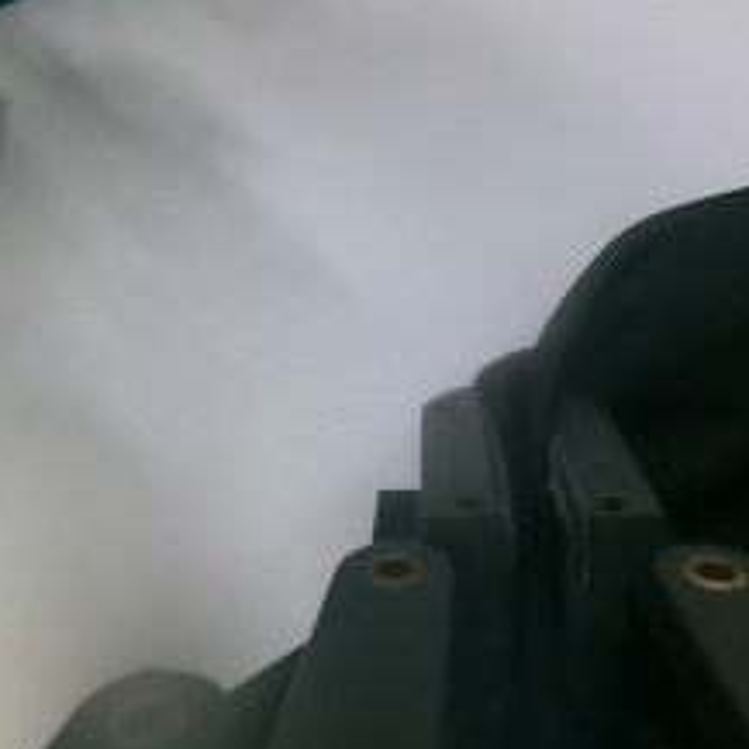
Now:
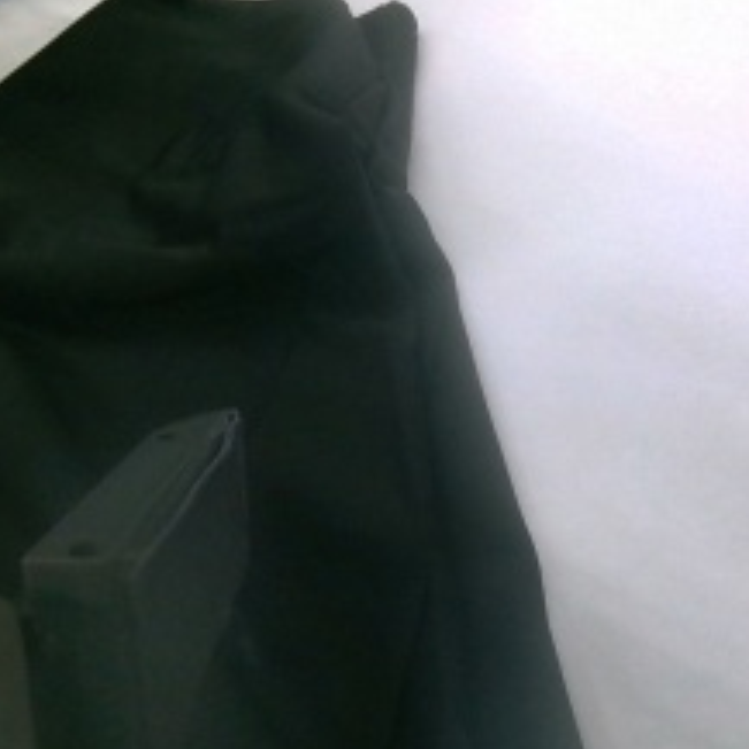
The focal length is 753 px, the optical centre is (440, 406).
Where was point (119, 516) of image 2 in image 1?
on the gripper
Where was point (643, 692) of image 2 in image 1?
out of view
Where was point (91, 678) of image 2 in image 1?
on the gripper
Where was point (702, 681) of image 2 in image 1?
out of view
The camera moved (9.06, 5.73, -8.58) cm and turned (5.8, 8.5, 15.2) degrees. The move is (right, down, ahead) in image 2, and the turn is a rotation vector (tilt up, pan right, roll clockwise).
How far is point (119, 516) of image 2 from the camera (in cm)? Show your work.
Match in image 1: it moves with the camera, so can't triangulate
Depth by eye: about 7.3 cm
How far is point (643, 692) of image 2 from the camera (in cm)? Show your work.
Match in image 1: out of view, so can't triangulate
Depth by eye: about 13.8 cm
